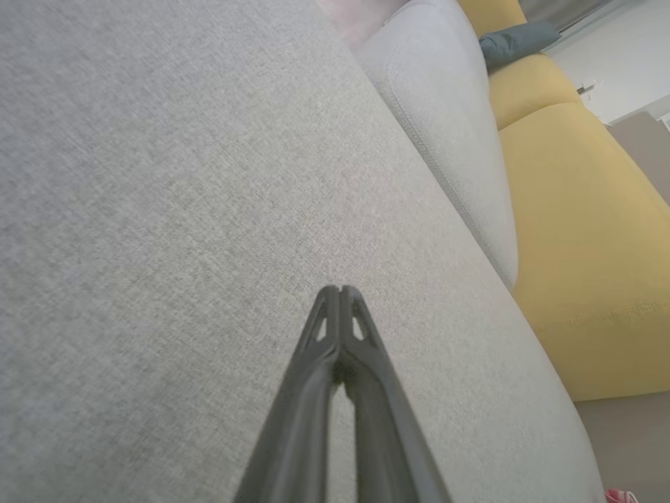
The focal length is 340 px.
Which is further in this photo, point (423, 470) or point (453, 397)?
point (453, 397)

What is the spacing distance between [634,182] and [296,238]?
1.042 m

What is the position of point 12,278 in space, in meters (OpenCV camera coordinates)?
(-0.092, 0.008, 0.094)

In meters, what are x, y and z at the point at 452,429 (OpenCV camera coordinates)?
(0.078, 0.118, 0.220)

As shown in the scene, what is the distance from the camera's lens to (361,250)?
0.214 m

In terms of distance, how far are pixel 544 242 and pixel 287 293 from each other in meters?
0.884

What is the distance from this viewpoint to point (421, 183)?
346mm

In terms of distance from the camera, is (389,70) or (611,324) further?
(611,324)

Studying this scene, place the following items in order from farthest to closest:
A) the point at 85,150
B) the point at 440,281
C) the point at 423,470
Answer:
the point at 440,281 → the point at 85,150 → the point at 423,470

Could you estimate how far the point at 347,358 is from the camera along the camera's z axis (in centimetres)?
7.6

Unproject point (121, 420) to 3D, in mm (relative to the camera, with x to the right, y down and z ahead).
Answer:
(-66, 52, 102)

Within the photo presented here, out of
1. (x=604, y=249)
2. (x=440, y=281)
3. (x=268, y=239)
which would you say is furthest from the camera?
(x=604, y=249)

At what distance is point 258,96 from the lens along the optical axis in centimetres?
19.7

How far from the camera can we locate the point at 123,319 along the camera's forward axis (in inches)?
4.34

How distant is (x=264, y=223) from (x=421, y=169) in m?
0.261

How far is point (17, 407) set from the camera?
0.087 m

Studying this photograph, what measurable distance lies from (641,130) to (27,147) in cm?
194.8

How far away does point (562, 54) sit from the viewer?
2.536 metres

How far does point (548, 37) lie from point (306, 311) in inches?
99.97

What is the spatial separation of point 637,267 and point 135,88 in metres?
0.849

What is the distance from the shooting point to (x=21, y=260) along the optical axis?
0.318 ft

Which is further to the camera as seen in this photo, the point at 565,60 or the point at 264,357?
the point at 565,60

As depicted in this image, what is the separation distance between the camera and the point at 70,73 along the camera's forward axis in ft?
0.409
